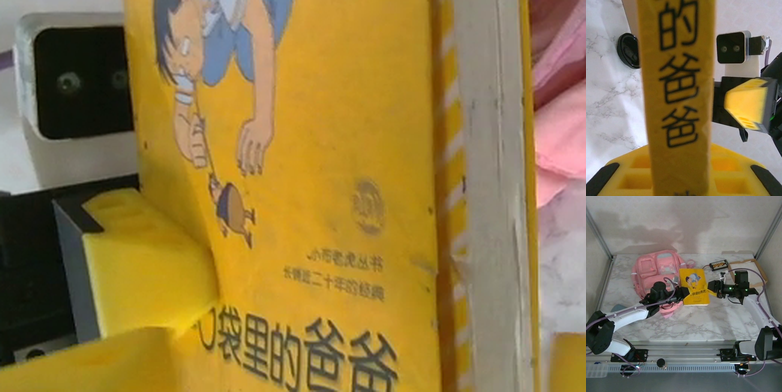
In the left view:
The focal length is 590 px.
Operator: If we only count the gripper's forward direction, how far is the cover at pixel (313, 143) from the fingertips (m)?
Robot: 0.030 m.
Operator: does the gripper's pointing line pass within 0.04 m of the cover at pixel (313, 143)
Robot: Yes.
